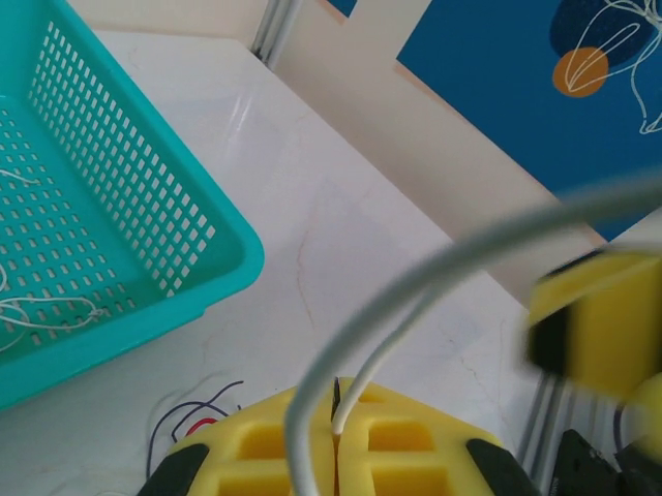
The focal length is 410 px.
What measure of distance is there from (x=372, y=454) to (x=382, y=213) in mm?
514

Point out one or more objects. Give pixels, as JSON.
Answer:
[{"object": "white cable", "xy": [389, 343]}]

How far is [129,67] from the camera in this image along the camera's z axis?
50.2 centimetres

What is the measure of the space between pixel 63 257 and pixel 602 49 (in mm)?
617

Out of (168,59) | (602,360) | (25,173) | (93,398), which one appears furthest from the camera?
(168,59)

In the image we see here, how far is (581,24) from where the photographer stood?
1.629 feet

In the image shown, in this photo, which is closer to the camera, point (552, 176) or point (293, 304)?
point (293, 304)

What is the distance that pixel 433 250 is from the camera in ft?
1.852

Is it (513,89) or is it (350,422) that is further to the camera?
(513,89)

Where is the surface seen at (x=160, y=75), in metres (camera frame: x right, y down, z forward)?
(-0.222, -0.223, 0.524)

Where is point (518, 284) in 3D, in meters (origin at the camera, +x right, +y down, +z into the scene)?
(0.296, 0.059, 0.641)

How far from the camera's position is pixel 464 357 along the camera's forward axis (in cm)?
44.9

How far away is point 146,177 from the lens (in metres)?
0.301

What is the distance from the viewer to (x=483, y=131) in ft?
1.972

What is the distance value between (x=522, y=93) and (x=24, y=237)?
1.937 ft

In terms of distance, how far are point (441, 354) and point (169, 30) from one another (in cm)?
59.4

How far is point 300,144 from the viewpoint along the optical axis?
1.904 ft

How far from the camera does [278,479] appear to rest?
0.197ft
